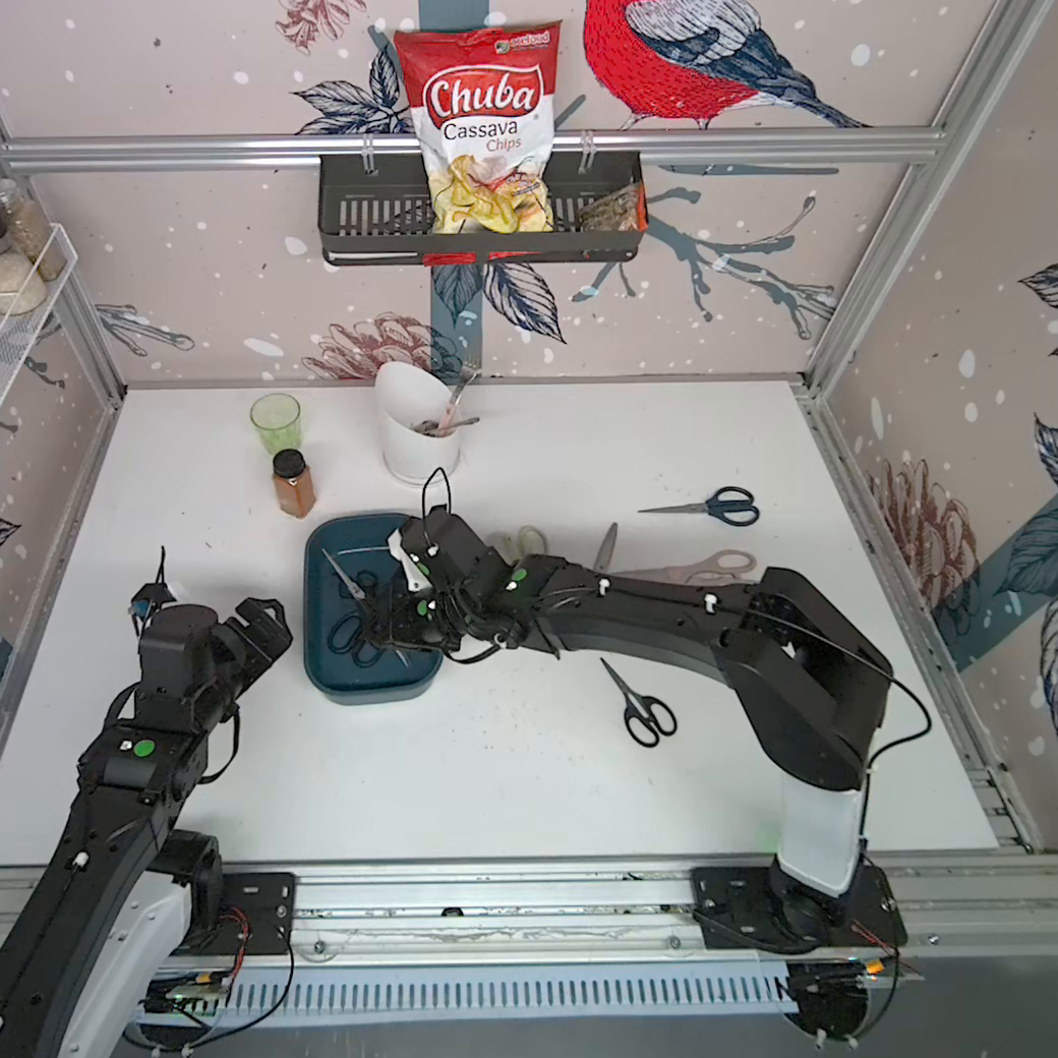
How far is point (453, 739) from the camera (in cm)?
86.3
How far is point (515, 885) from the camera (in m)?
0.775
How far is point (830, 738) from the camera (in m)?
0.482
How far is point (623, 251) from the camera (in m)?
0.924
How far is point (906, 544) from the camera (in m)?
1.056
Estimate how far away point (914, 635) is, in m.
0.966
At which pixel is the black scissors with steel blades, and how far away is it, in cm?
(607, 549), 102.4 cm
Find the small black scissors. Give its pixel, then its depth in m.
(369, 633), 0.846 m
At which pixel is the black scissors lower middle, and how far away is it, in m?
(370, 637), 0.845 m
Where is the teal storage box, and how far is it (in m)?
(342, 553), 1.006 m
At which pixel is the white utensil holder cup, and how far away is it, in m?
(416, 403), 1.071 m
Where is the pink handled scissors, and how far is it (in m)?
(719, 567), 1.000 m
